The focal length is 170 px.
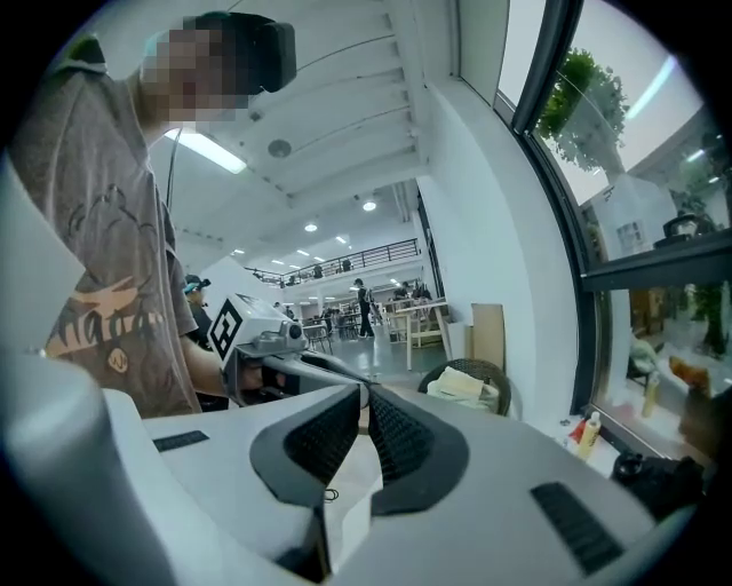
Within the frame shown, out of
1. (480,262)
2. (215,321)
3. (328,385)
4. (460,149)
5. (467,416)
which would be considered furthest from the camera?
(480,262)

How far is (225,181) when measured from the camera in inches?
58.38

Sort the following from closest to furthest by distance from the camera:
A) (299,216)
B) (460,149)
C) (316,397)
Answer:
(316,397), (460,149), (299,216)

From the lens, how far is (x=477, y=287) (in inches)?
50.13

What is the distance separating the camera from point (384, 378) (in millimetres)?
1975

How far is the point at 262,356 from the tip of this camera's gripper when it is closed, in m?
0.110

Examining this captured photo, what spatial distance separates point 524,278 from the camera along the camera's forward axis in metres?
0.597

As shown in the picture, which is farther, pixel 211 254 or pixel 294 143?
pixel 211 254

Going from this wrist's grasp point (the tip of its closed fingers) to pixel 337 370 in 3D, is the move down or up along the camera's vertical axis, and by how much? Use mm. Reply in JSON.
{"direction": "down", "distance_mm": 27}

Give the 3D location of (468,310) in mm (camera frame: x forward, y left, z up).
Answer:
(1627, -1041, -127)

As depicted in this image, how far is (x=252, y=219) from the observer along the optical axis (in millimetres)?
2344

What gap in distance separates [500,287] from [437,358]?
1665mm

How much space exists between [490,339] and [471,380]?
1.307ft

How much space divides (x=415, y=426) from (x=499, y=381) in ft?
3.539

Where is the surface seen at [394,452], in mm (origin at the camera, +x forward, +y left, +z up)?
(74, -14, -83)

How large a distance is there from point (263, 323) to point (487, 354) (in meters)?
1.460

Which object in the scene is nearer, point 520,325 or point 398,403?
point 398,403

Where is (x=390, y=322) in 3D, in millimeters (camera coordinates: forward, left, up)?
(3667, -503, -514)

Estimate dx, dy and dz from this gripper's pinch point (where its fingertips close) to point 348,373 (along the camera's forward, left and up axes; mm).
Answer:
(68, 13, -27)

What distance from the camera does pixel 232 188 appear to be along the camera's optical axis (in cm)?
164.4

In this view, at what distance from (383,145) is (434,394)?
2420 mm

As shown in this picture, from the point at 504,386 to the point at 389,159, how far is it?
250.3cm

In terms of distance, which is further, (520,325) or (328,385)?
(520,325)

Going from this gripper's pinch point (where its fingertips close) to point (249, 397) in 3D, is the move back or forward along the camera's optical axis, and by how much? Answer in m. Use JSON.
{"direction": "forward", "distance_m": 0.045}

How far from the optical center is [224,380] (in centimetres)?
14.6

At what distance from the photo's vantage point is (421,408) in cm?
7.2

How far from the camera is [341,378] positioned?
144 mm
